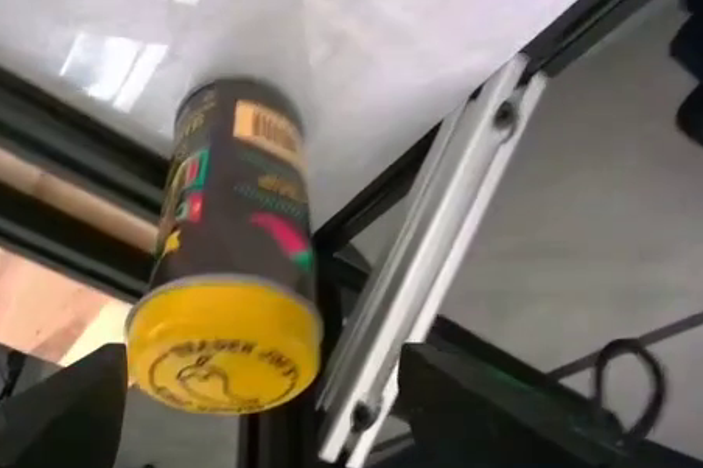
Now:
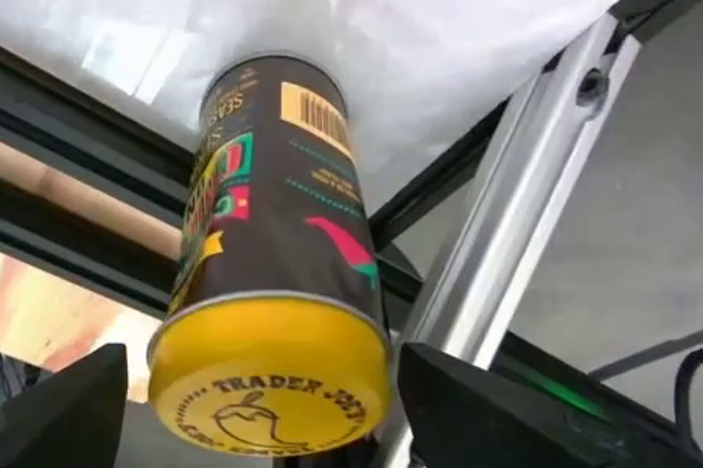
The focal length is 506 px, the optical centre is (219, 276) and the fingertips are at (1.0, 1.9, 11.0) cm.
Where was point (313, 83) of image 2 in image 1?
[267, 103]
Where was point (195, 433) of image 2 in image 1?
[166, 393]
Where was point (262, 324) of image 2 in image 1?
[215, 300]
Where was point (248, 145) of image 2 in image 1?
[204, 159]
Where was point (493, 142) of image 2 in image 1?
[427, 159]
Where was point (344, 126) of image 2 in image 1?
[295, 140]
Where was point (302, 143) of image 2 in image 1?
[250, 156]
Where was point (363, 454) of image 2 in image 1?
[312, 419]
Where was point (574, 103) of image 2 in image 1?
[491, 129]
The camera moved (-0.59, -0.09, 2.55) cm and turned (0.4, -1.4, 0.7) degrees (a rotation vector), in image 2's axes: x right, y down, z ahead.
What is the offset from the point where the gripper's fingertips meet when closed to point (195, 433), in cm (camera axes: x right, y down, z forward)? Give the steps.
In image 1: (166, 393)
Lens distortion: small
With the camera's turn undone = (166, 393) rotated by (-0.4, 1.4, -0.7) degrees = (180, 397)
Shift in y = 397 - 433 = -36 px
Pixels from centre = 397 - 276 = 121 px
Depth = (focal length × move down - pixels from centre × move ahead) / shift = (506 × (-0.09) - 121 × 2.55) / (-36) = (-45.54 - 308.55) / (-36) = -354.09 / (-36) = 9.8 cm
Right of the camera = (x - centre x) × depth / focal length = (195 - 219) × 9.8 / 506 = -0.5 cm
Down from the camera = (y - centre y) × depth / focal length = (433 - 276) × 9.8 / 506 = 3.0 cm
From the fingertips = (right, down, depth) - fingertips = (-0.5, 3.0, 9.8) - (1.0, 1.9, 11.0) = (-1.5, 1.1, -1.2) cm
If I closed now, would that point be between the fingertips? yes
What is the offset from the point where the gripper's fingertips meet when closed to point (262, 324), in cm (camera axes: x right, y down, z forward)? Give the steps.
In image 1: (215, 300)
Lens distortion: small
With the camera's turn undone = (215, 300) rotated by (-0.4, 1.4, -0.7) degrees = (228, 304)
Shift in x = 228 - 262 = -34 px
Pixels from centre = 228 - 219 = 9 px
Depth = (focal length × move right - pixels from centre × move ahead) / shift = (506 × (-0.59) - 9 × 2.55) / (-34) = (-298.54 - 22.95) / (-34) = -321.49 / (-34) = 9.5 cm
Right of the camera = (x - centre x) × depth / focal length = (262 - 219) × 9.5 / 506 = 0.8 cm
Down from the camera = (y - centre y) × depth / focal length = (324 - 276) × 9.5 / 506 = 0.9 cm
From the fingertips = (right, down, depth) - fingertips = (0.8, 0.9, 9.5) - (1.0, 1.9, 11.0) = (-0.2, -1.0, -1.5) cm
If I closed now, would that point be between the fingertips? maybe
